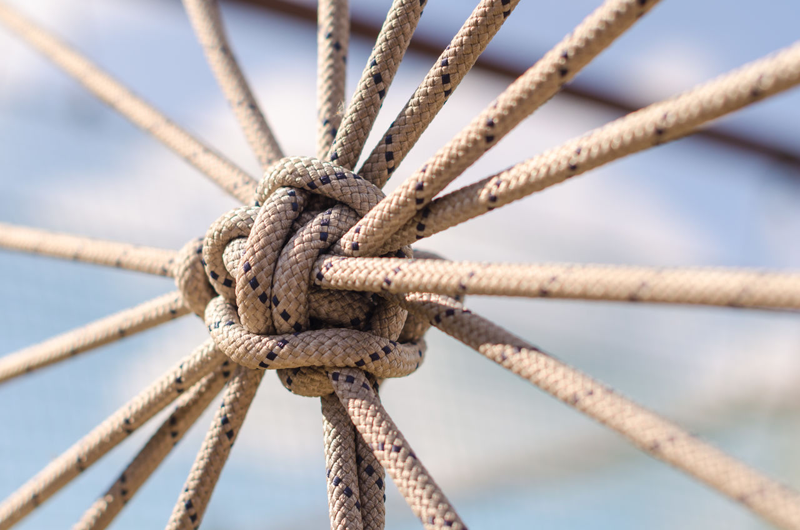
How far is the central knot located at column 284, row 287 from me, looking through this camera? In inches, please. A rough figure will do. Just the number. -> 15
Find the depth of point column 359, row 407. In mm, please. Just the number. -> 369
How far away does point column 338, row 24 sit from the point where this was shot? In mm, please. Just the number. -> 431
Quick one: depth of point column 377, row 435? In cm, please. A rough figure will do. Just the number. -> 36
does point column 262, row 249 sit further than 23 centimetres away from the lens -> Yes
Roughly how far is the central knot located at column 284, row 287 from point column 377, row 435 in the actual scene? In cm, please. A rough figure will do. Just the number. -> 6
